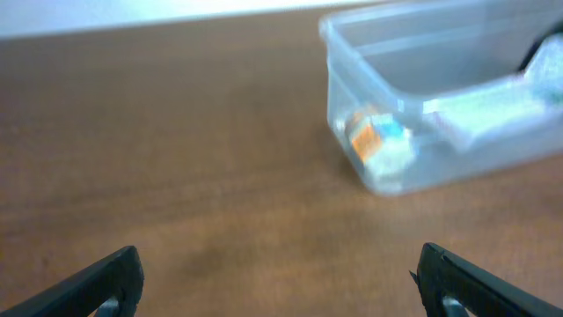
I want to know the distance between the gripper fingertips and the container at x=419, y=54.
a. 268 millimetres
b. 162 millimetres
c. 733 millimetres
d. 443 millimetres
a.
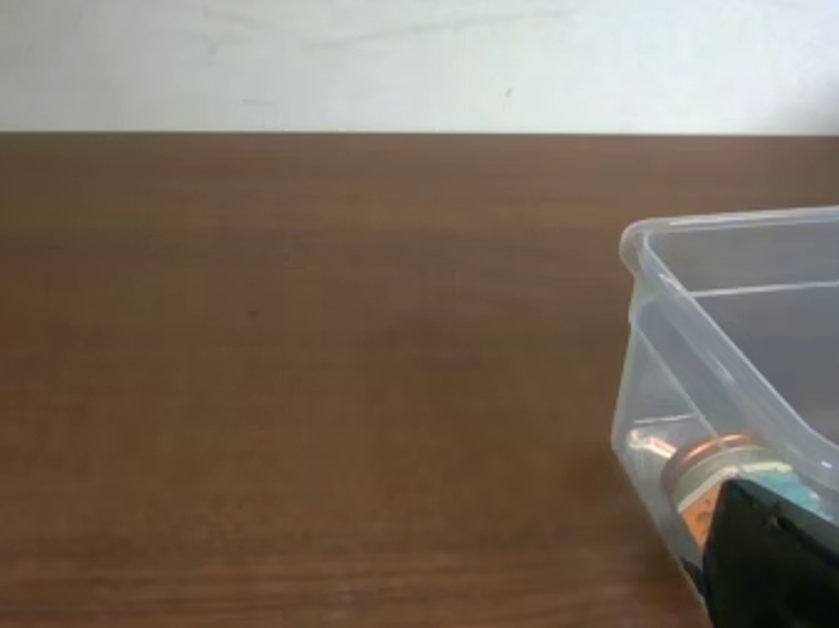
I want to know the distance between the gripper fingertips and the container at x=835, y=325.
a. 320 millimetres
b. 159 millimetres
a.
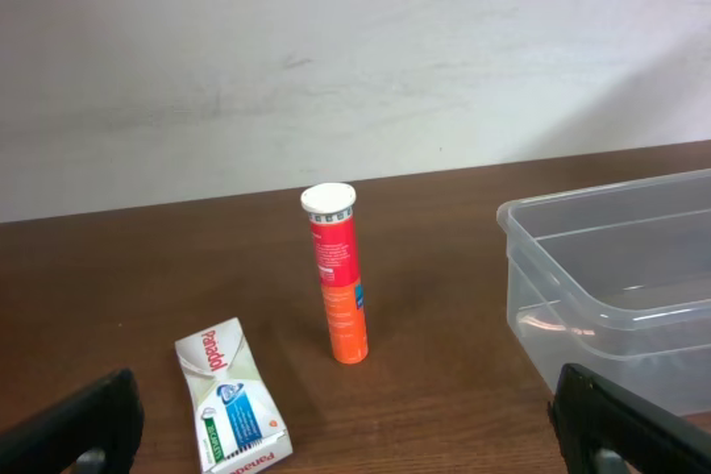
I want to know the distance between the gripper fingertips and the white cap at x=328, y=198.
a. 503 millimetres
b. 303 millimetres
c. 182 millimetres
c.
